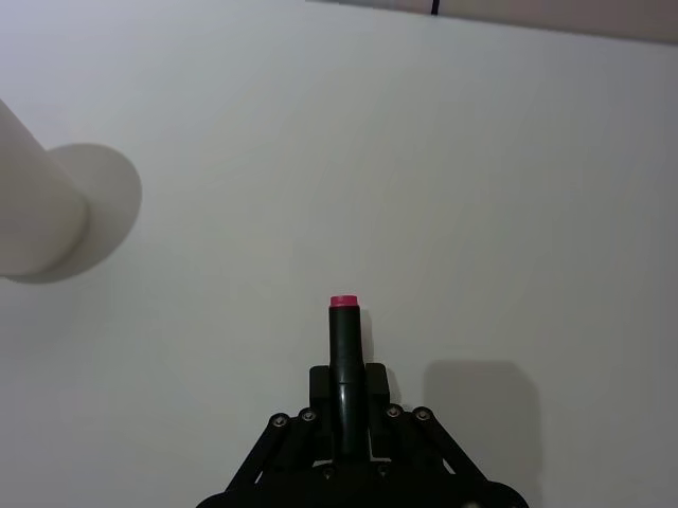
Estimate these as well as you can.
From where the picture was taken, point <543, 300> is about 21.1 cm away.
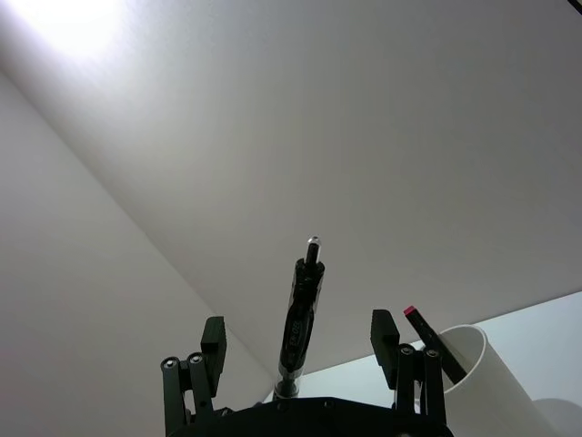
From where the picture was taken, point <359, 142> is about 48.9 cm away.
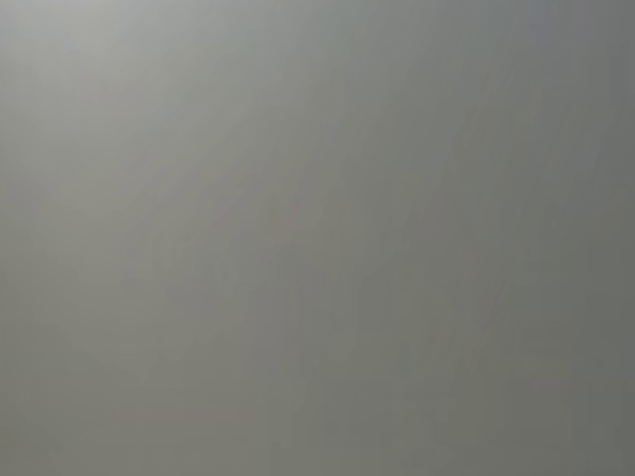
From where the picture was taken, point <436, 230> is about 44.7 cm away.
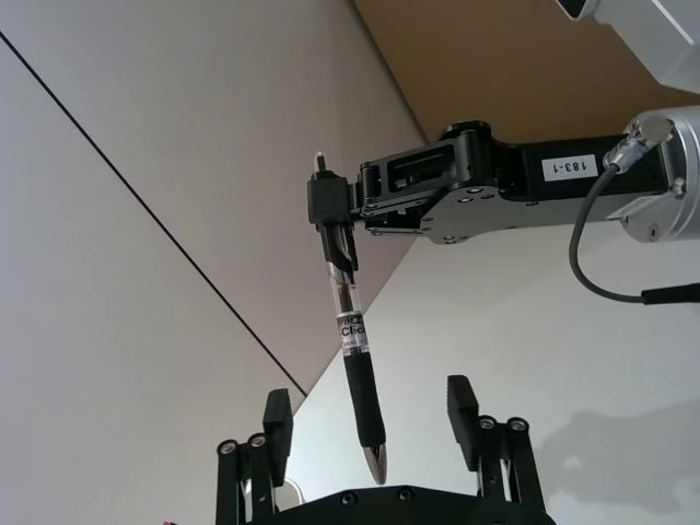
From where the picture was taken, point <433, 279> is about 67.6 cm away.
